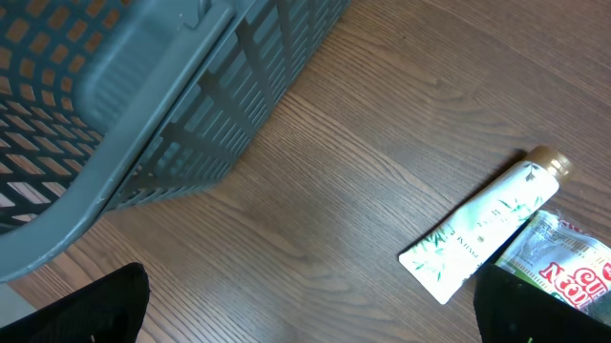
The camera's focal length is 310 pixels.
please estimate depth for point (76, 148)
1) 316 mm
2) 225 mm
3) 444 mm
4) 160 mm
1)
Point (362, 157) and point (133, 129): which of them is farther from the lens?
1) point (362, 157)
2) point (133, 129)
1)
What's the range from the camera to point (404, 93)?
1) 405 mm
2) 1569 mm
3) 797 mm
4) 3089 mm
1)
Tell me: point (212, 27) or point (563, 38), which is nearer the camera?
1) point (563, 38)
2) point (212, 27)
2)
Let me check the distance from point (362, 157) to point (133, 129).
1) 873 mm
2) 1480 mm
3) 303 mm
4) 514 mm
3)
How far does point (212, 27) sit from point (76, 148)?
1) 76 mm
2) 269 mm
3) 142 mm
2)
